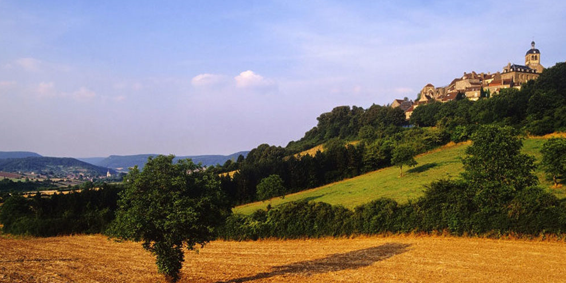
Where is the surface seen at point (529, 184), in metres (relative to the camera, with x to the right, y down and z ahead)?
(18.41, 3.20, 25.89)

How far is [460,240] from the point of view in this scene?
920 inches

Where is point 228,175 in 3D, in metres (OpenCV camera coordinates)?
(-11.69, 7.29, 78.73)

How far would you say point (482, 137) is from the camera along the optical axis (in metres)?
28.0

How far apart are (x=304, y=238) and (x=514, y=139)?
60.0 feet

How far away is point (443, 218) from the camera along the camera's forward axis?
25244 millimetres

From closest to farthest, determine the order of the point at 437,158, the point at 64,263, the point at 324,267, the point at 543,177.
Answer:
the point at 324,267 → the point at 64,263 → the point at 543,177 → the point at 437,158

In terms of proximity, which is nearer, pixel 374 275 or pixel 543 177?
pixel 374 275

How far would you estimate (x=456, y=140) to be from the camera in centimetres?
7693

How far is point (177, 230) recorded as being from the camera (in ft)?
43.3

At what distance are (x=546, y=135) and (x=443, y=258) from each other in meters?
62.0

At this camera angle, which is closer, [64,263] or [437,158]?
[64,263]

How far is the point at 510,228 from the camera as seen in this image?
22.8 metres

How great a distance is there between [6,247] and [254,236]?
69.2 feet

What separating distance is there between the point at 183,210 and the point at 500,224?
20.8 m

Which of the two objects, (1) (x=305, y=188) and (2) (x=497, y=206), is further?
(1) (x=305, y=188)

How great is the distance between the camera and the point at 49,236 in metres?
40.5

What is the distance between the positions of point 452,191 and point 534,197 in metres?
4.99

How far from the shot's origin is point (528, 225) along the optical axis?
22.1 meters

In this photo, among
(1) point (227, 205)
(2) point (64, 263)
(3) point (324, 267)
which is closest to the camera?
(1) point (227, 205)

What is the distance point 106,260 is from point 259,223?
1160 cm

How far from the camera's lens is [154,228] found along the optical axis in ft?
44.1

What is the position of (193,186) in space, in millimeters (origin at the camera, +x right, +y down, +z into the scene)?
(-3404, 1726, 13978)
